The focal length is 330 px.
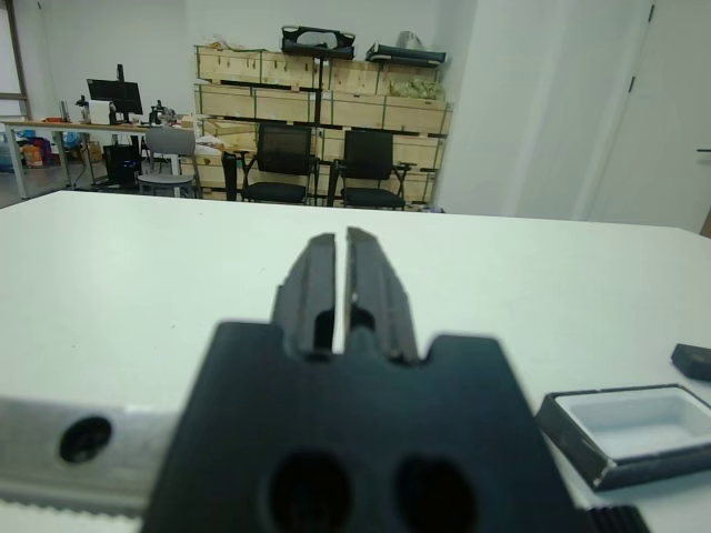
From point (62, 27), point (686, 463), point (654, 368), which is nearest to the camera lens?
point (686, 463)

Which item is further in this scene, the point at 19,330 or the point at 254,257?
the point at 254,257

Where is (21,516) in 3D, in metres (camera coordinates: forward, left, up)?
(0.141, 0.147, -0.115)

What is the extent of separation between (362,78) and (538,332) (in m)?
3.115

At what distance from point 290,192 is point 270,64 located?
1177 millimetres

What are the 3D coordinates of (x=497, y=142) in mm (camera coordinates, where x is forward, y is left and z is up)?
(2810, -1359, 1085)

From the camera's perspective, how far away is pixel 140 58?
3.335 meters

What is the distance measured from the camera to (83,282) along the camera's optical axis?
33.7cm

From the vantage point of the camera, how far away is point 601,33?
2.457 meters

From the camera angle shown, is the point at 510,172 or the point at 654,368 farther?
the point at 510,172

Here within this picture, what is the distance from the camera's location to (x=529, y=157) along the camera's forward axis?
111.64 inches

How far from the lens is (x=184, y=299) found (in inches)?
12.67

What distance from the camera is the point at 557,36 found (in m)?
2.498

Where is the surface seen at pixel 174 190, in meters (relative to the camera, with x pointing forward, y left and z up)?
(2.635, 1.321, 0.631)

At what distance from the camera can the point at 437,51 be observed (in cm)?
302.3

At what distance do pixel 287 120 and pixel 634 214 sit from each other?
298.5cm

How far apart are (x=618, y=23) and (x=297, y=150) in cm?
269.3

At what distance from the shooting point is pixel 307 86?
2.851 m

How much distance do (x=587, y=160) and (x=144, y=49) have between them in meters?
4.359

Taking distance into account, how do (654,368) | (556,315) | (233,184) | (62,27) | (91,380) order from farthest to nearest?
(62,27) > (233,184) > (556,315) > (654,368) > (91,380)

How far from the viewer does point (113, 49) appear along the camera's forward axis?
3.298 m

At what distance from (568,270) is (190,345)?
48.7 centimetres

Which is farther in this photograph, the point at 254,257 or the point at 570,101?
the point at 570,101
